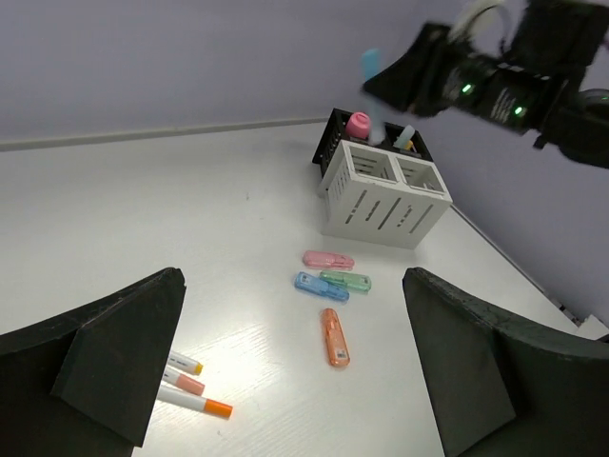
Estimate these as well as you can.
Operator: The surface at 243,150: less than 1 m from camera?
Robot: yes
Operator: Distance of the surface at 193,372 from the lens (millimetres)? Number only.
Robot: 422
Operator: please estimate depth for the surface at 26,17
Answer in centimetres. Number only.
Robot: 50.0
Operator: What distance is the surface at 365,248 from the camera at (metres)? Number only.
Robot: 0.666
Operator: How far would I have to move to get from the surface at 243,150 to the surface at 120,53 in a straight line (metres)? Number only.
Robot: 0.260
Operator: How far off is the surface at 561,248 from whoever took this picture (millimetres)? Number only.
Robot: 749
